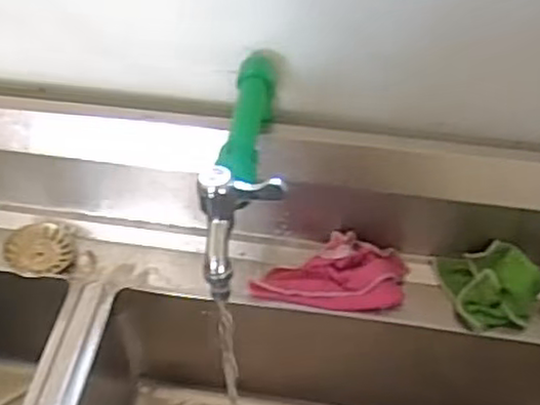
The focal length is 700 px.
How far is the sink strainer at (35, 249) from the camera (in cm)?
76.1
